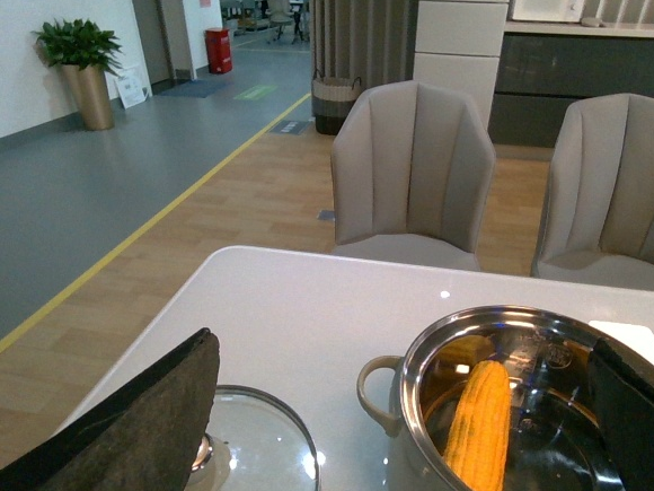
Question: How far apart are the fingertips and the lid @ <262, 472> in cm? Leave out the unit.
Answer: 43.1

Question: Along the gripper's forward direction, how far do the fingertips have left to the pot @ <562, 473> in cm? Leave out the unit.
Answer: 18.1

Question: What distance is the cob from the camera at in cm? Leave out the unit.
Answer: 37.4

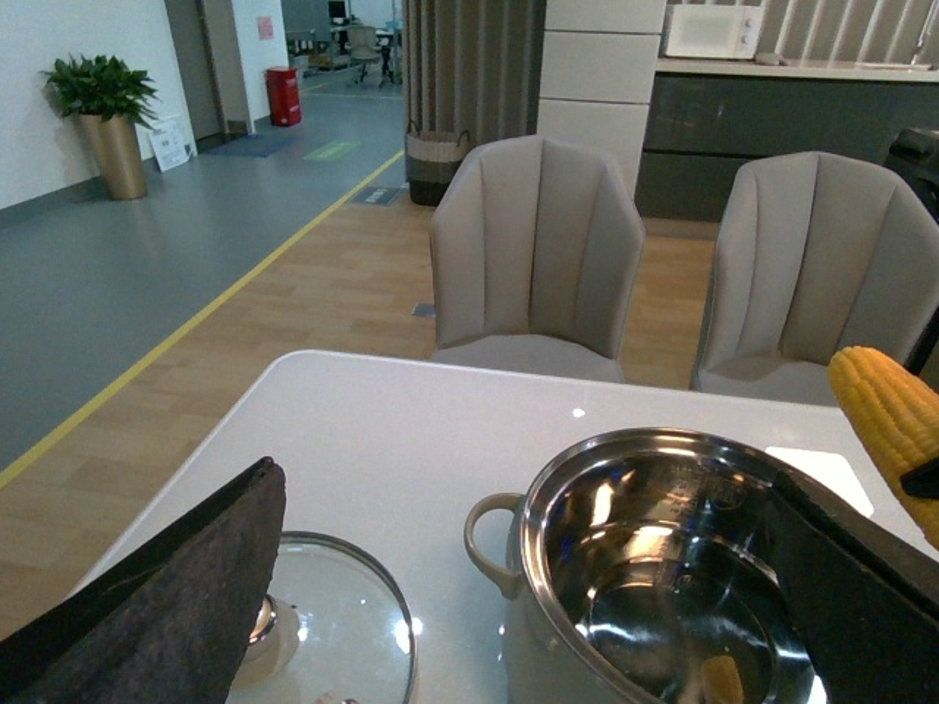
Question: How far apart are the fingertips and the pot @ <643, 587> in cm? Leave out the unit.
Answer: 41.0

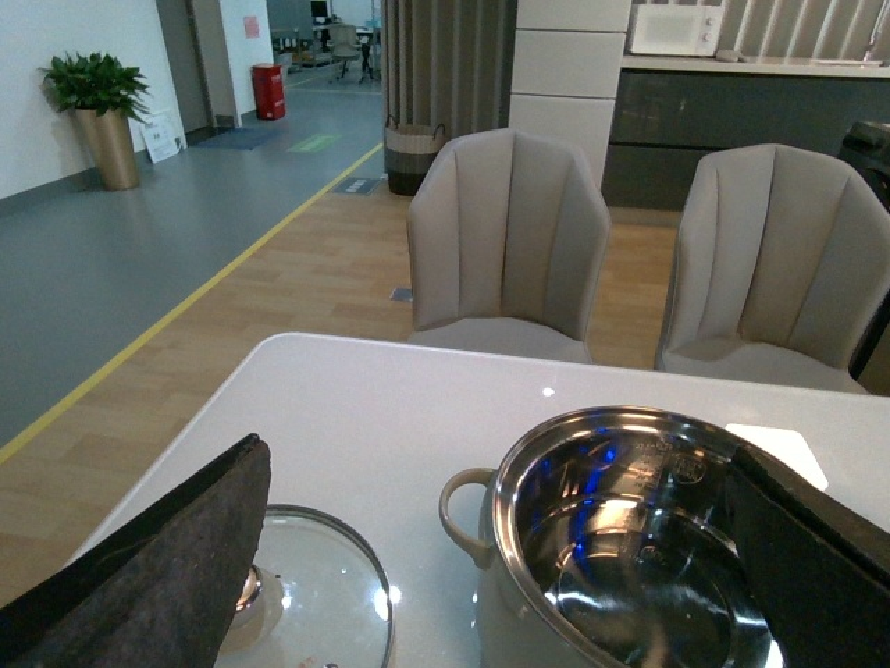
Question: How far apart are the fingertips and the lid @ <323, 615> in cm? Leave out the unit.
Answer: 42.7

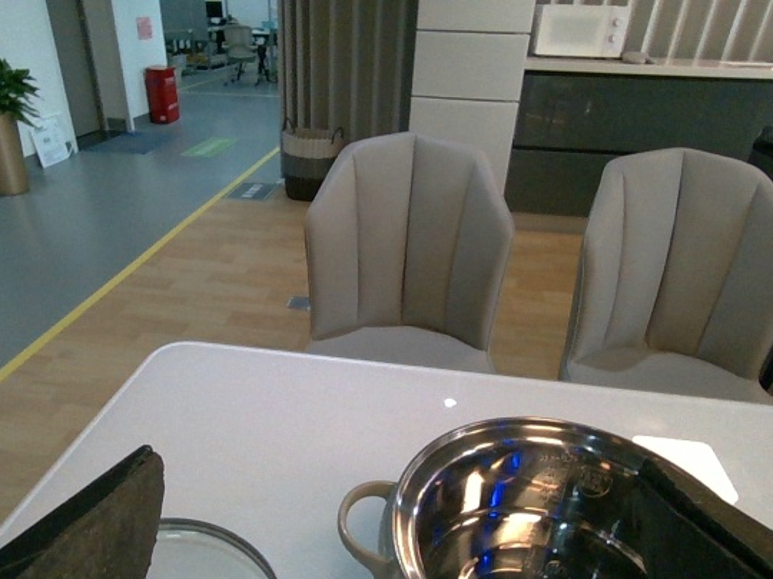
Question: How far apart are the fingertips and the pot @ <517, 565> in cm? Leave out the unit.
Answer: 41.1

